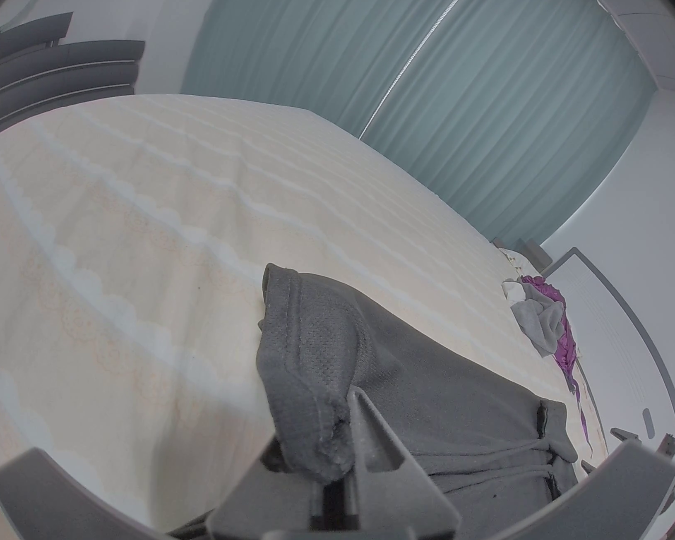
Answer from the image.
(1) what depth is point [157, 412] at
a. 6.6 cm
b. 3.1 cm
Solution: a
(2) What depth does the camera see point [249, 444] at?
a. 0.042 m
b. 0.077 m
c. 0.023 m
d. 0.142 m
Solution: b
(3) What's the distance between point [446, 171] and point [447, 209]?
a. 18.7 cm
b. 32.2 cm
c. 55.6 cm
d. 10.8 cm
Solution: c
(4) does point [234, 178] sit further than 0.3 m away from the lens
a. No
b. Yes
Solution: a
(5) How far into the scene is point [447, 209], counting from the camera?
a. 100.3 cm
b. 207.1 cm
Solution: a
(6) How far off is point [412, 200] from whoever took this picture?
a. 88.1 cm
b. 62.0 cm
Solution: b
